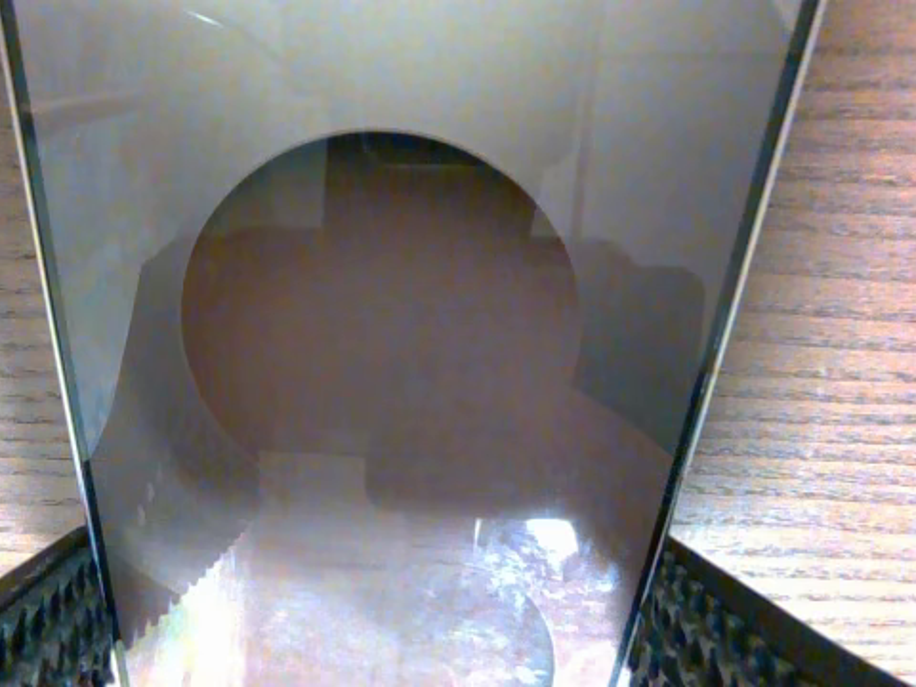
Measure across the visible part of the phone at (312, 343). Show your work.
Actual size ≈ 8.3 cm
Edges: (56, 343), (724, 343)
Apparent size = 724 − 56 = 668 px
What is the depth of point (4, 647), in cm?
7.0
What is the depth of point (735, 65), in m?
0.06
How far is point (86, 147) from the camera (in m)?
0.07
